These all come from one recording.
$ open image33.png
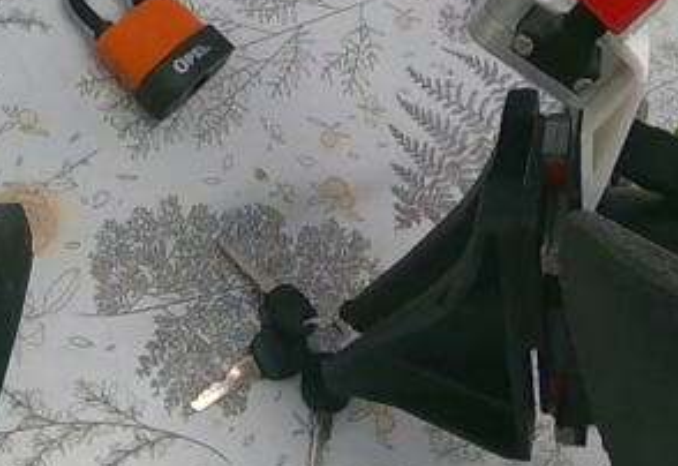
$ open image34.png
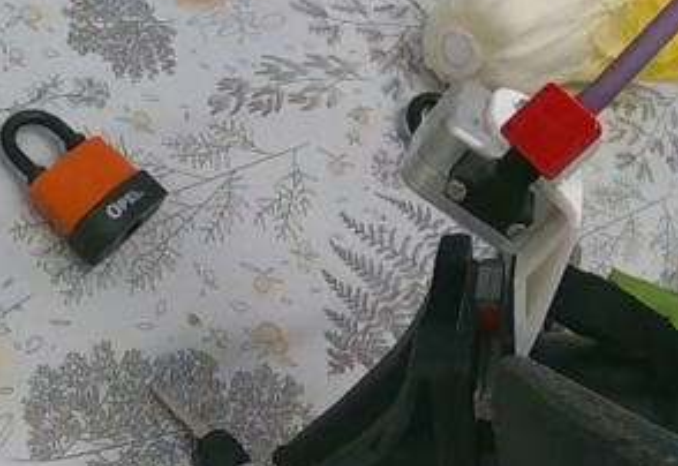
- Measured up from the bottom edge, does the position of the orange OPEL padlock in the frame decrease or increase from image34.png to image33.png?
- increase
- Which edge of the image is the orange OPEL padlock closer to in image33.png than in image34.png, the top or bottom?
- top
